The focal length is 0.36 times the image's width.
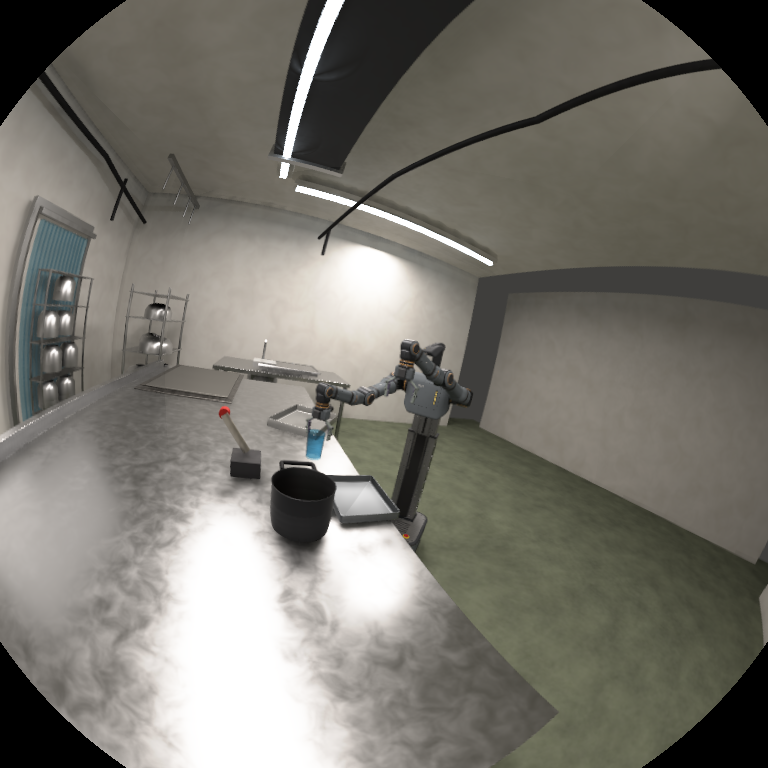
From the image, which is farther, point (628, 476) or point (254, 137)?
point (628, 476)

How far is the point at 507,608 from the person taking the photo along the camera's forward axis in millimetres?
1299

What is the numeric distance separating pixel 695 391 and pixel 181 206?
345.83 inches

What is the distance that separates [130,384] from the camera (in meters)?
1.453

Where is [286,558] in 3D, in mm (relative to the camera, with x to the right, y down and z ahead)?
(-257, 461, 605)

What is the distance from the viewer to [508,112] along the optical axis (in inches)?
48.62

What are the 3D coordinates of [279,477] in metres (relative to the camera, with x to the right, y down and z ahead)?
(-0.322, 0.288, 0.785)

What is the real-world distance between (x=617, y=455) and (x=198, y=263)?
773.5 centimetres

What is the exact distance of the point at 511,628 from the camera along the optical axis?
111.9 centimetres

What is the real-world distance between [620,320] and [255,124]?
605.9cm

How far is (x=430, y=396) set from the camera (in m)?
1.617

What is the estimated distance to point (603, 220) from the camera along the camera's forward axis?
206.2 centimetres

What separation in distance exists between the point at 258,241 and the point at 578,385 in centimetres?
631.0

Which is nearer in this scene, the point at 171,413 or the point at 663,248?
the point at 171,413

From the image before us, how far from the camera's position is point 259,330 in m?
4.254

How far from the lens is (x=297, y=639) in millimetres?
371

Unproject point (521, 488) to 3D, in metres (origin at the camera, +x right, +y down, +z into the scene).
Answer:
(1.904, 1.447, 3.352)

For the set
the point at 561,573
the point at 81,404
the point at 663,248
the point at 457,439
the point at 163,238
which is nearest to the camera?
the point at 81,404

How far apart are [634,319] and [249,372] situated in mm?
6105

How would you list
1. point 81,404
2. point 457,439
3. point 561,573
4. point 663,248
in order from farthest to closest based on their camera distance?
point 457,439 > point 663,248 > point 561,573 > point 81,404

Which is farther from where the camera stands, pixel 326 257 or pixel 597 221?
pixel 326 257

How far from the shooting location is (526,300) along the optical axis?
5794 millimetres

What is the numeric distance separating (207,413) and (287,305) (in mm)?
3323
